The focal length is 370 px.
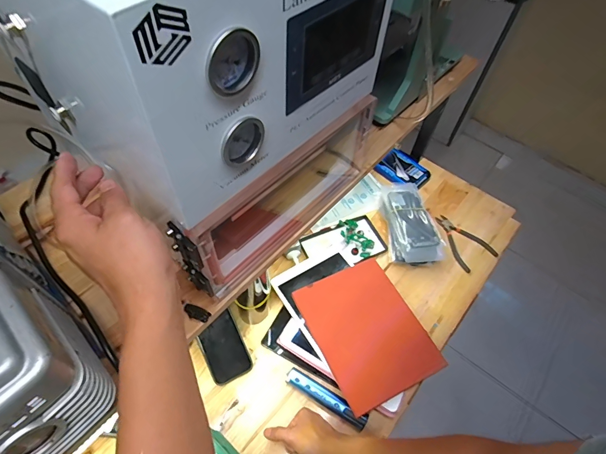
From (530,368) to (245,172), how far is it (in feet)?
7.320

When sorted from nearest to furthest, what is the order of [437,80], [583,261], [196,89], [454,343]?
1. [196,89]
2. [437,80]
3. [583,261]
4. [454,343]

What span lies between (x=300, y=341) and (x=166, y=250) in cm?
46.8

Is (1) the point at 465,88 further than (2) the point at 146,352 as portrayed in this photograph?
Yes

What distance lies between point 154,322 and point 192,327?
0.171 metres

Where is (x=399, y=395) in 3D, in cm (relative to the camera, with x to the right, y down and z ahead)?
(16.6, 29.0, 63.7)

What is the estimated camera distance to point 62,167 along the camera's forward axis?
30.2cm

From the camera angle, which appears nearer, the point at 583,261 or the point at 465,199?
the point at 465,199

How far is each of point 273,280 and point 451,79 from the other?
1.688 feet

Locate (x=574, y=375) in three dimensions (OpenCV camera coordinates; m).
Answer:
(1.329, 0.728, 1.811)

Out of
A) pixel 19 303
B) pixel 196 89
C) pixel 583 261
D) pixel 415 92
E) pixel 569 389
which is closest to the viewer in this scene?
pixel 196 89

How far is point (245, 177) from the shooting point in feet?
1.128

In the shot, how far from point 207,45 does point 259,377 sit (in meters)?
0.586

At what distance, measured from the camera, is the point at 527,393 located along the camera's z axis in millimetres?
2042

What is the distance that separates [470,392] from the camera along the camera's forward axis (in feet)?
4.033

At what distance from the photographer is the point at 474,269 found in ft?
2.636

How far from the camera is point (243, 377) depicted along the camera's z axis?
668mm

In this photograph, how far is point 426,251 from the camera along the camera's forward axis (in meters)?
0.764

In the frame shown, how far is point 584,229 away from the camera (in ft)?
5.215

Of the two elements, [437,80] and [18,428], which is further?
[437,80]

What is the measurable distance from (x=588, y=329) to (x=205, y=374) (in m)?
1.727

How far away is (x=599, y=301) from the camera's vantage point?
1.512m

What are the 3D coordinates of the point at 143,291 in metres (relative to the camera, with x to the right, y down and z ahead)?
(-0.112, 0.046, 0.260)
